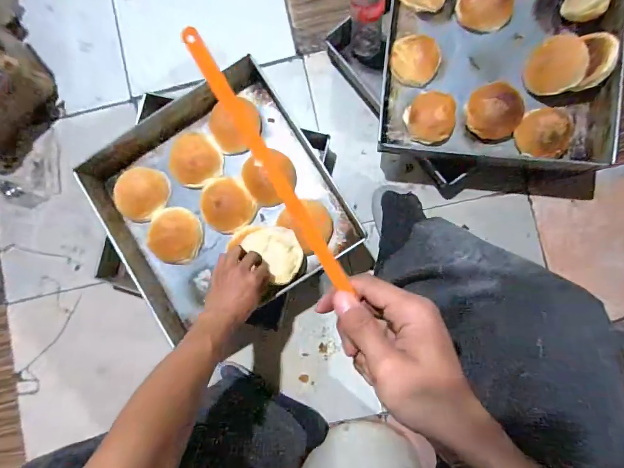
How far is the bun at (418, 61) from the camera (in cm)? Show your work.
Edge pixels: (415, 34), (415, 87)
Physical size: about 10.4 cm
Size in the image = 87 - 34 = 53 px
Focal length: about 360 px
Depth = focal length * physical size / size in the image = 360 * 10.4 / 53 = 70.6 cm
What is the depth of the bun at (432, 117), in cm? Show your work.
Edge pixels: (430, 90), (430, 144)
Physical size: about 10.6 cm
Size in the image = 144 - 90 = 54 px
Depth = focal length * physical size / size in the image = 360 * 10.6 / 54 = 70.7 cm
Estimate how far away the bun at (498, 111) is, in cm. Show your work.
Edge pixels: (496, 81), (495, 142)
Physical size: about 11.6 cm
Size in the image = sqrt((496 - 495)^2 + (142 - 81)^2) = 61 px
Depth = focal length * physical size / size in the image = 360 * 11.6 / 61 = 68.5 cm
